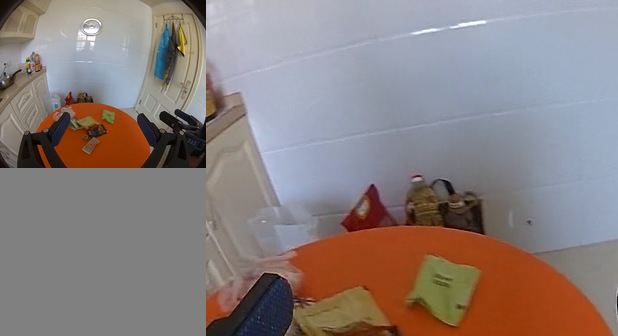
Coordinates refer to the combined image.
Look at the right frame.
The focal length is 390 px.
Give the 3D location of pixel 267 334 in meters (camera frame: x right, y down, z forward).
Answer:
(-0.040, 0.044, 0.094)

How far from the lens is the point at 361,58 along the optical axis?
4.057ft

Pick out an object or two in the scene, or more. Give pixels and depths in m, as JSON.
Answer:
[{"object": "green packet", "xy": [445, 288], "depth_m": 0.432}]

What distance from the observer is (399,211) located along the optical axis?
147.5 centimetres

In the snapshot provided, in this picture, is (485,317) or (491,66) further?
(491,66)

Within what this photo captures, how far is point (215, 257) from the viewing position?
109.4cm

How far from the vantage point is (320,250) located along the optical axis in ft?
1.908

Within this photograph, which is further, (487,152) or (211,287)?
(487,152)

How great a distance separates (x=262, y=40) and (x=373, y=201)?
694mm

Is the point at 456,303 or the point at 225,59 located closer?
the point at 456,303

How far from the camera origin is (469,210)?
1327 millimetres

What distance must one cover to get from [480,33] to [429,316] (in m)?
0.953

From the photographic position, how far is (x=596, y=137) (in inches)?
49.17

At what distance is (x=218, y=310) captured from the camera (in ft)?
1.611

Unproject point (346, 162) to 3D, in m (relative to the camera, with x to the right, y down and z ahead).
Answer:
(-0.239, -0.018, 1.414)

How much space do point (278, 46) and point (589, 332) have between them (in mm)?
1251

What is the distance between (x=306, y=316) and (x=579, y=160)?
3.724ft

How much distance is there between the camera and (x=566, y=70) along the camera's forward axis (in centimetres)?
116.4
